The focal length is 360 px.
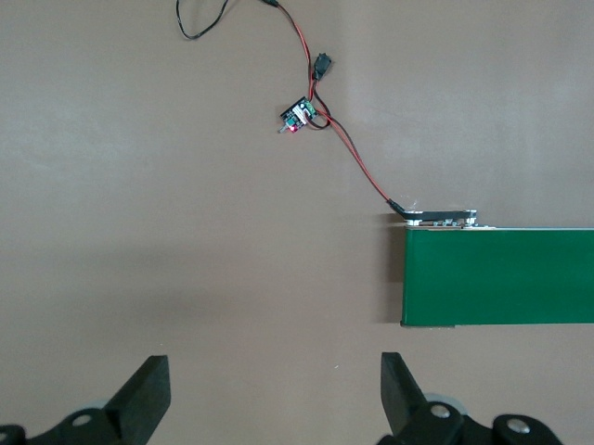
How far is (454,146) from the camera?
0.59 metres

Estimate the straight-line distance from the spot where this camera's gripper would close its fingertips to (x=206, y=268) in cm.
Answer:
46.0

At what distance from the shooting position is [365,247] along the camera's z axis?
1.984 ft

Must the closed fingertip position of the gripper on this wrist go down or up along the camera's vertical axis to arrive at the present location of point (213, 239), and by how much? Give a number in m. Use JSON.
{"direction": "up", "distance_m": 0.040}

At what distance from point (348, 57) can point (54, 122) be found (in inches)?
18.81

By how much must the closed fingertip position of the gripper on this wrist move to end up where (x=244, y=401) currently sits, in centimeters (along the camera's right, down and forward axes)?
(-8.8, 24.8, 46.7)

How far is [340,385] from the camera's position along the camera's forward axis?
63.3 centimetres

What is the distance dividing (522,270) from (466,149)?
0.686 ft

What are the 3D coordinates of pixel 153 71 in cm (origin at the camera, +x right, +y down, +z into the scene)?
(-23.0, -24.3, 56.0)

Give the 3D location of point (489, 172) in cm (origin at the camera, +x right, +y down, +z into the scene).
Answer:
(31.5, -8.9, 59.5)

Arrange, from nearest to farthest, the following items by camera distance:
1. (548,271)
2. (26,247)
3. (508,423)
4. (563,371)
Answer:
(508,423), (548,271), (26,247), (563,371)

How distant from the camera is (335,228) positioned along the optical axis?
599mm

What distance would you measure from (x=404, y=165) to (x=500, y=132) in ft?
0.55

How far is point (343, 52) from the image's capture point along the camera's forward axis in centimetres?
56.5

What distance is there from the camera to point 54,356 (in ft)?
2.00

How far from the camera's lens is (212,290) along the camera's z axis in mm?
606

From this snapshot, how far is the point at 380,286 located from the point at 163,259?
0.37m

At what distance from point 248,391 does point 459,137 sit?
1.849ft

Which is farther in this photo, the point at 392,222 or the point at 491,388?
the point at 491,388

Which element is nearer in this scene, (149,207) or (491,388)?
(149,207)

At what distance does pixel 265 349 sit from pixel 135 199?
0.33 metres

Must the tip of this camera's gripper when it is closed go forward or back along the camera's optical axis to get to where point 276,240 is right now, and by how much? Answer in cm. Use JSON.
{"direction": "forward", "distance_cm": 43.5}

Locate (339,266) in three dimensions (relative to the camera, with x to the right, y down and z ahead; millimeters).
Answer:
(66, 68, 608)

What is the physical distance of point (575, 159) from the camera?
596 millimetres

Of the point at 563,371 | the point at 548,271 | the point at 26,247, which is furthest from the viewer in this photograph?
the point at 563,371

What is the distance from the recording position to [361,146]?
23.00 inches

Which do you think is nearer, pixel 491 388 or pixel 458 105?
pixel 458 105
